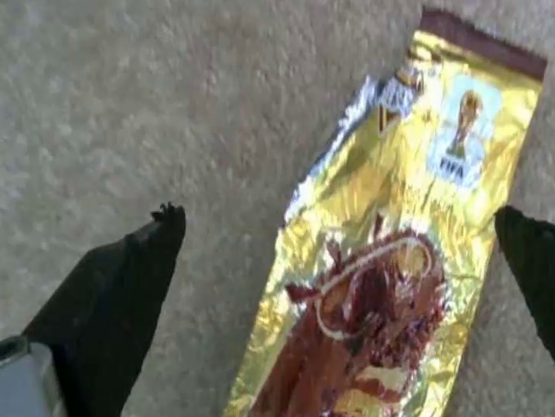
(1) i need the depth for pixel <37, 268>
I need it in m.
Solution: Pixel <37, 268> sits about 0.146 metres away.
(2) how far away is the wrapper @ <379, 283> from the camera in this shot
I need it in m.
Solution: I'd estimate 0.126 metres.
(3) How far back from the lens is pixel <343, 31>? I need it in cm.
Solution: Close to 15.6 centimetres.
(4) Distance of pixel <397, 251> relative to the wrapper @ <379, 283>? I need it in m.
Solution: roughly 0.010 metres
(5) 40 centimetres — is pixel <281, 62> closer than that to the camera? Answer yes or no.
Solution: Yes
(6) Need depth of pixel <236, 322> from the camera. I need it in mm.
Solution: About 139 millimetres.
